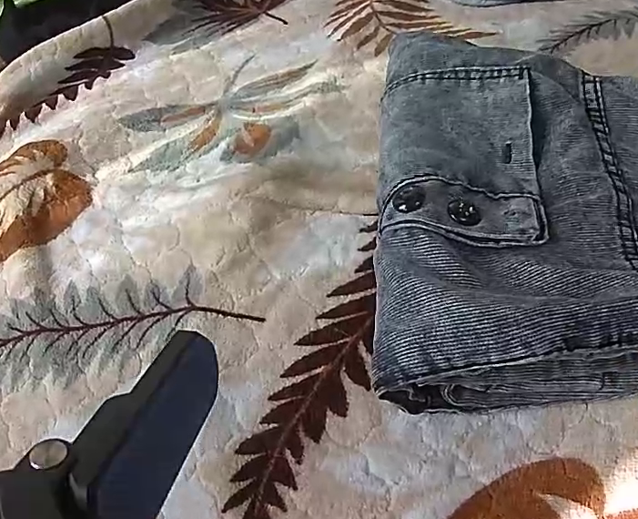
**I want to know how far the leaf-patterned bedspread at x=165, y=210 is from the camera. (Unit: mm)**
around 335 mm

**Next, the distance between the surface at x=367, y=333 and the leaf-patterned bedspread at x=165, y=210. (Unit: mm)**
around 151 mm

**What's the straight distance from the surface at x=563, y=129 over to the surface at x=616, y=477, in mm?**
around 169 mm

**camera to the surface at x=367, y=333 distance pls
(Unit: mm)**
around 264 mm

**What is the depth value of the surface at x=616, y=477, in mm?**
around 195 mm

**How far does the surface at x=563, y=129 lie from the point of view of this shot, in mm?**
around 252 mm

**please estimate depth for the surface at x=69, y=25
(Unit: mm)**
around 475 mm

